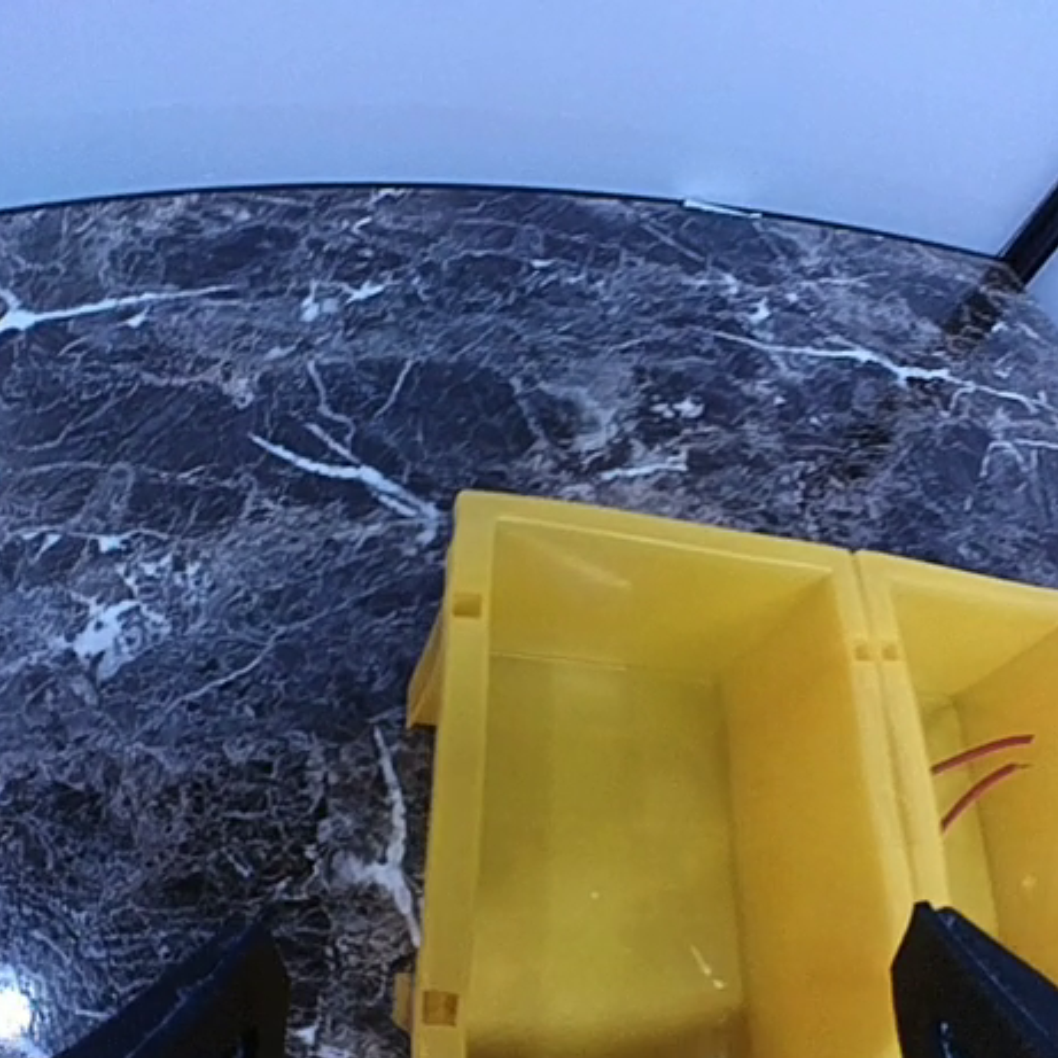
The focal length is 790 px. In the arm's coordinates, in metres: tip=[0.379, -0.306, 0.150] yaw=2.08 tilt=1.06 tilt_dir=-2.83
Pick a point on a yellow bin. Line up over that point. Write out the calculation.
Yellow bin: at (668, 882)
Where the gripper would land: (438, 1003)
Offset right in the image ≈ 0.071 m
Offset up in the image ≈ 0.041 m
Image right, in the arm's axes = (cos(yaw), sin(yaw)) = (cos(2.08), sin(2.08)) = (-0.487, 0.873)
Image up, in the arm's axes = (-sin(yaw), cos(yaw)) = (-0.873, -0.487)
Move = offset right × image right + offset up × image up = 0.071 × (-0.487, 0.873) + 0.041 × (-0.873, -0.487) = (-0.070, 0.042) m
Goal = tip + move = (0.379, -0.306) + (-0.070, 0.042) = (0.309, -0.264) m
Length of the move = √((-0.070)² + 0.042²) = 0.082 m
Lined up already (within 0.02 m)? 0.082 ≥ 0.02, so no
